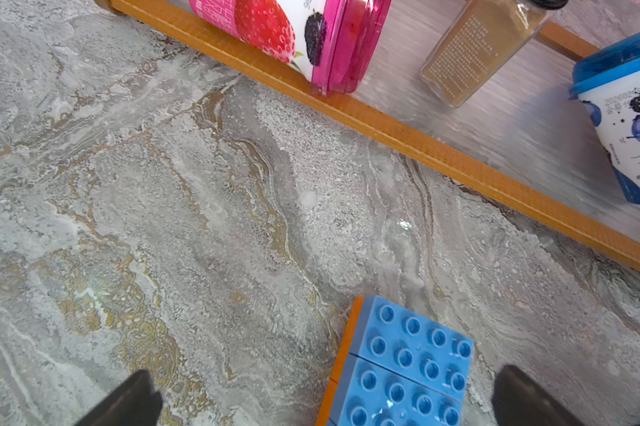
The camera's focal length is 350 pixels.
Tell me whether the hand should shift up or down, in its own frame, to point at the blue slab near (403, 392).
Move down.
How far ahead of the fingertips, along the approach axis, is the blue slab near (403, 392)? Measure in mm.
53 mm in the pointing direction.
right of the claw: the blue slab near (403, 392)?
Yes.
